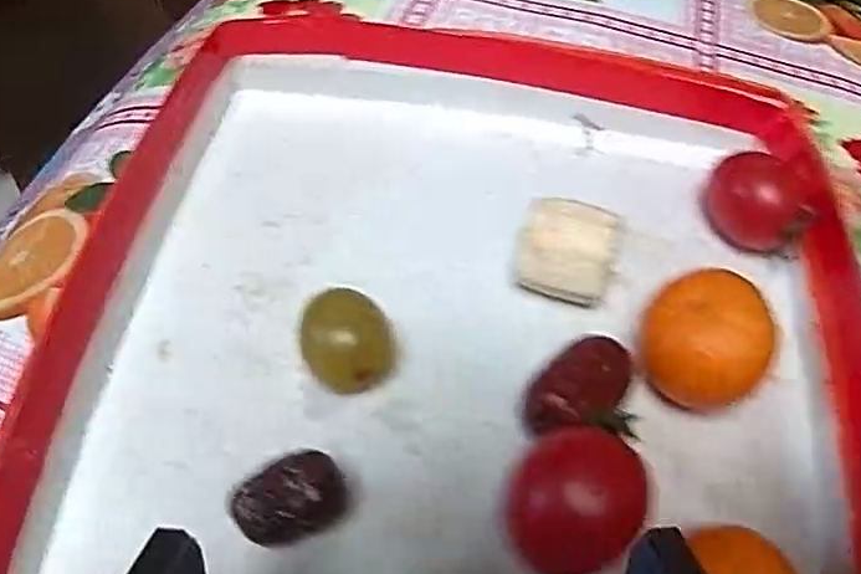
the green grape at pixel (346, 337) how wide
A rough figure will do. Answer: 2 cm
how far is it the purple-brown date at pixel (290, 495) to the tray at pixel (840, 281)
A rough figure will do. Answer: 16 cm
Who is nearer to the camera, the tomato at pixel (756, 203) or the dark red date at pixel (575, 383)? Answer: The dark red date
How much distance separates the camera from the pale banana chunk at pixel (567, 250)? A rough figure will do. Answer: 19 cm
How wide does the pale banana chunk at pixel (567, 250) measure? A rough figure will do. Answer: 3 cm
